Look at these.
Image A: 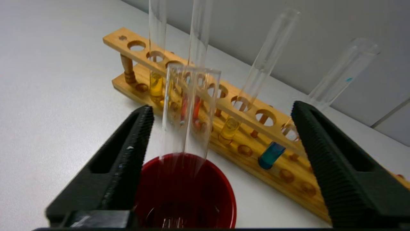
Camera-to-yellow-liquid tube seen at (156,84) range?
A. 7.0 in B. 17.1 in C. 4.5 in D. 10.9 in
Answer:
D. 10.9 in
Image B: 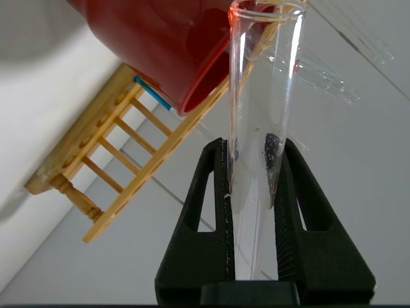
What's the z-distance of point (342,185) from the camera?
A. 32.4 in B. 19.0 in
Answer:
B. 19.0 in
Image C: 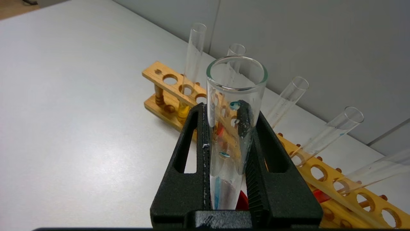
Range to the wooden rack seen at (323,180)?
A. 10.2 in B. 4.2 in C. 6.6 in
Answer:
A. 10.2 in
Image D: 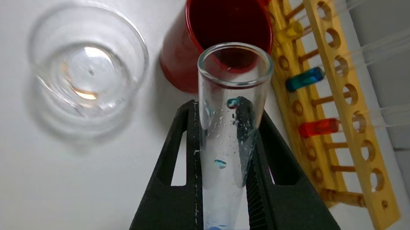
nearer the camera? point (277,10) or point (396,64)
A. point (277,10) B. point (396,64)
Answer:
A. point (277,10)
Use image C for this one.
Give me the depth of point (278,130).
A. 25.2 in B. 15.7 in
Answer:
B. 15.7 in
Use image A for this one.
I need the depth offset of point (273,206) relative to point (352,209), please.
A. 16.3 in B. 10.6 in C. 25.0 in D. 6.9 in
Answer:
D. 6.9 in
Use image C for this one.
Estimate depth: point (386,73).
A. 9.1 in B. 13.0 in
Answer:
B. 13.0 in
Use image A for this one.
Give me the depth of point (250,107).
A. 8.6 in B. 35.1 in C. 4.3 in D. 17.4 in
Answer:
A. 8.6 in
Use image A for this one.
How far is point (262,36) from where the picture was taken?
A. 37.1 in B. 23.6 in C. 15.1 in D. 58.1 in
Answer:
C. 15.1 in
